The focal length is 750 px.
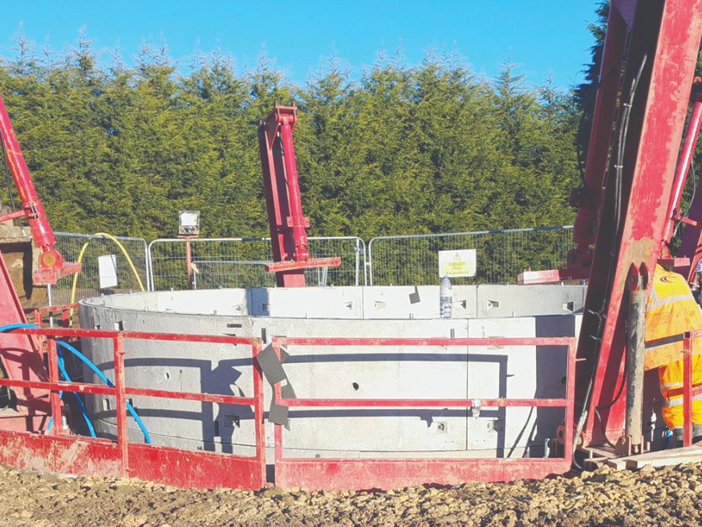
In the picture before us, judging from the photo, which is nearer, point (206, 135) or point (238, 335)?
point (238, 335)

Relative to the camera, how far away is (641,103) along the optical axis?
5582mm

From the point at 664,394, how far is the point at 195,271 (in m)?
9.67

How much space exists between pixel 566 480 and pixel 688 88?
3039 millimetres

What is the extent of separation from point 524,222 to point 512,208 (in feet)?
1.41

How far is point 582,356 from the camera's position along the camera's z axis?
250 inches

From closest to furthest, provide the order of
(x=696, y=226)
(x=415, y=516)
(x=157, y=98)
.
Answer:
1. (x=415, y=516)
2. (x=696, y=226)
3. (x=157, y=98)

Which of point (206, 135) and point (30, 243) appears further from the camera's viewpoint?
point (206, 135)

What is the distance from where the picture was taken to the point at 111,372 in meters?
7.39

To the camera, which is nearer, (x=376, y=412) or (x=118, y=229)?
(x=376, y=412)

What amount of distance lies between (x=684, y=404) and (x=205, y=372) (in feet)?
13.0

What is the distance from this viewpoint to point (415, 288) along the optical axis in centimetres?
1121

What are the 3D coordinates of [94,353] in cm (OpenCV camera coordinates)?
(-260, 91, 766)

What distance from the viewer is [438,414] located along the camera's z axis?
6.11 metres

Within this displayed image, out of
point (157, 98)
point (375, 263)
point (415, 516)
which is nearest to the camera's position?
point (415, 516)

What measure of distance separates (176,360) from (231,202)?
1179 centimetres

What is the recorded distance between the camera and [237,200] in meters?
18.1

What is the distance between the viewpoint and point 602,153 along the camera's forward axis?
7.14 meters

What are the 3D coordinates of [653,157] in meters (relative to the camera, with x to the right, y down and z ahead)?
(2.29, -0.80, 5.63)

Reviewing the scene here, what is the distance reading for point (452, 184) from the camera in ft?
58.4

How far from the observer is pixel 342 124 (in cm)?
1827

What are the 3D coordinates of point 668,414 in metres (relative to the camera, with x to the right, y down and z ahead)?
(2.63, 1.24, 6.15)

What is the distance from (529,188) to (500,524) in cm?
1383
